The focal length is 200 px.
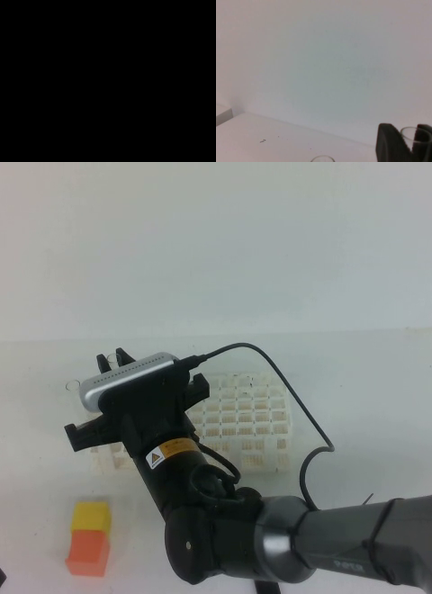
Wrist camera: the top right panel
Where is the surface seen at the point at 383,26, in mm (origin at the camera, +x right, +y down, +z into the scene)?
(104, -96, 344)

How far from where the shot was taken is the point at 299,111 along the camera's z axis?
48.2 cm

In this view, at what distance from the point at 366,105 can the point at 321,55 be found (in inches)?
5.20

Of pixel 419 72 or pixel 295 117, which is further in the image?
pixel 295 117

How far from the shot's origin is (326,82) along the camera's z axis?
1.386 ft

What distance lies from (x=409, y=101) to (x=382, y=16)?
0.513ft

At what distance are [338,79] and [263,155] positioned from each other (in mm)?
206

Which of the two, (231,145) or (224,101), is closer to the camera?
(231,145)

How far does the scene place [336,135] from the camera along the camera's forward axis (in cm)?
45.7

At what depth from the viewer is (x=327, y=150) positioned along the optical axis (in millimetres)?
402

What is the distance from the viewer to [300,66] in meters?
0.44

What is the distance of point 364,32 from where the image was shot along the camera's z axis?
360mm

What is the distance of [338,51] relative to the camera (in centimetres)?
38.8

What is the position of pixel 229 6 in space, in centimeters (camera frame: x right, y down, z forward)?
(-20.4, -17.1, 45.9)

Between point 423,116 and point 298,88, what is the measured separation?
0.26 m

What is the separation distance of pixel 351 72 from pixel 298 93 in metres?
0.14

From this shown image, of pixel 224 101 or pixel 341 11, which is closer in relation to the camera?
pixel 341 11

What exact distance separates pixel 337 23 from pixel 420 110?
0.22 m

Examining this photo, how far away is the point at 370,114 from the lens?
404 mm

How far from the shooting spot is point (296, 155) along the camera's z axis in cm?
38.9

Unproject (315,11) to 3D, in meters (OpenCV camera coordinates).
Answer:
(-0.011, -0.138, 0.390)
